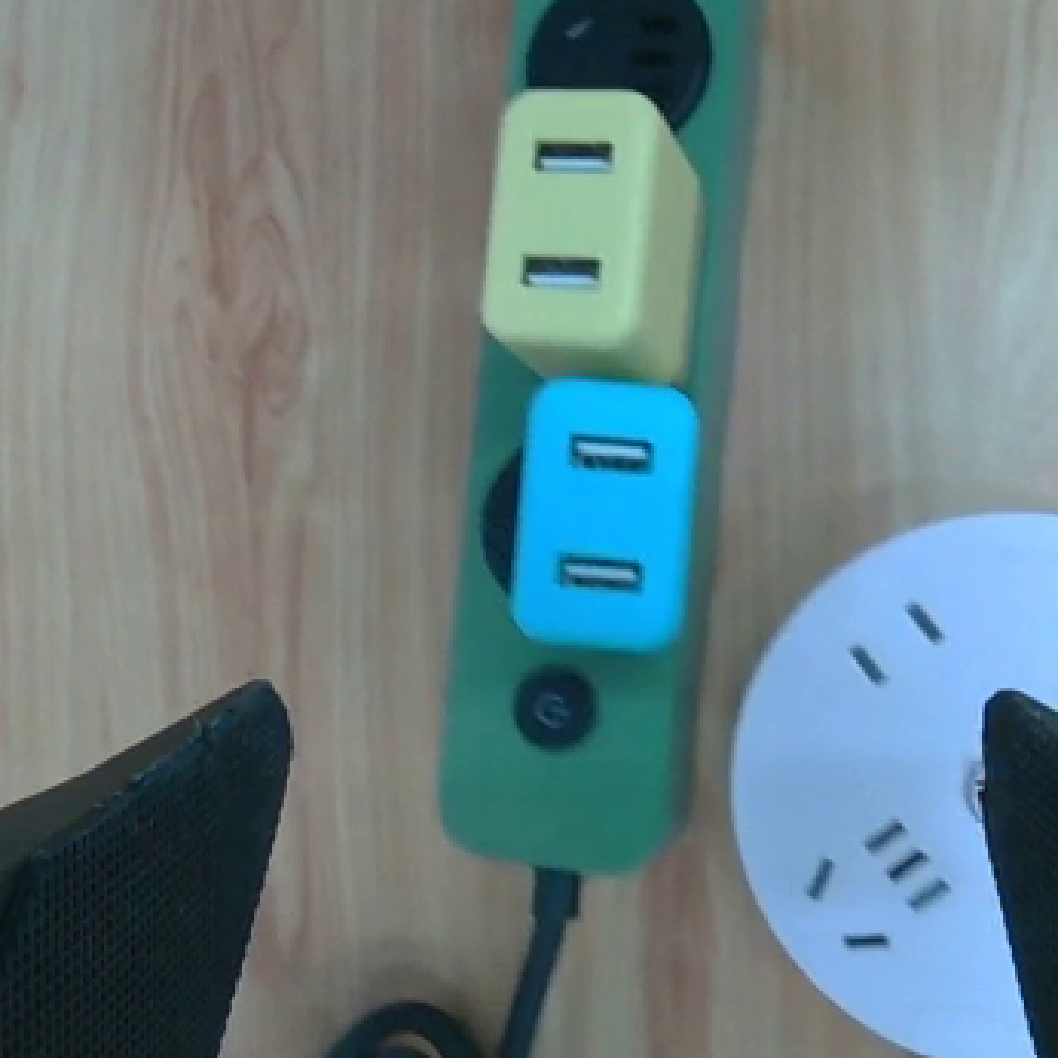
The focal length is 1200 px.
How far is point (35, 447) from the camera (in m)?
0.289
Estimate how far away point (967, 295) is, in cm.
24.1
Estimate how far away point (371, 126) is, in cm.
27.1
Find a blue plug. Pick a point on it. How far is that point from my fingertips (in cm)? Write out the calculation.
Where the fingertips would meet: pixel (632, 739), depth ≈ 14.9 cm
Blue plug: pixel (606, 515), depth ≈ 17.7 cm
Ahead = object depth − fingertip depth = 17.7 − 14.9 = 2.8 cm
Right of the fingertips ≈ -0.4 cm
Down from the fingertips ≈ -2.9 cm
Total distance = √(ahead² + right² + down²) = √(2.8² + (-0.4)² + (-2.9)²) = 4.1 cm
